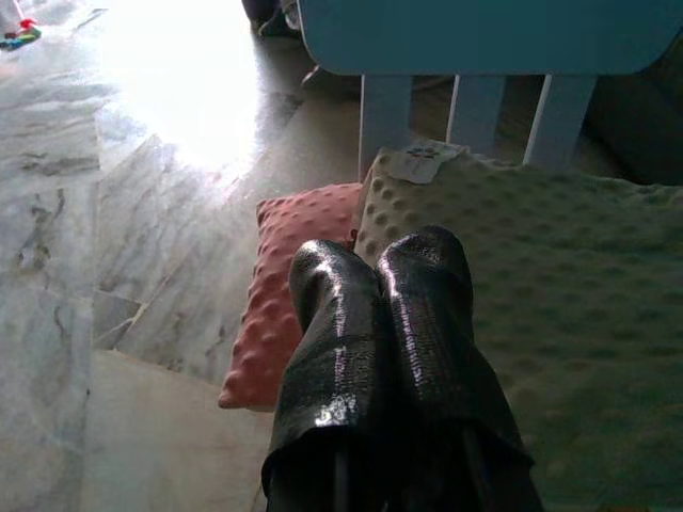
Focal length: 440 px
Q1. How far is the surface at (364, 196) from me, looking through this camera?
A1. Approximately 378 millimetres

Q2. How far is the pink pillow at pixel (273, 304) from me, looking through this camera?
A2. Approximately 342 millimetres

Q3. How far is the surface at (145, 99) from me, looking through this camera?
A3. Approximately 1163 millimetres

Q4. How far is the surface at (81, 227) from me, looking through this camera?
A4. Approximately 866 millimetres

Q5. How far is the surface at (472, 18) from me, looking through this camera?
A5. Approximately 363 millimetres

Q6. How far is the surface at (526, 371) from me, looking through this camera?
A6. Approximately 250 millimetres

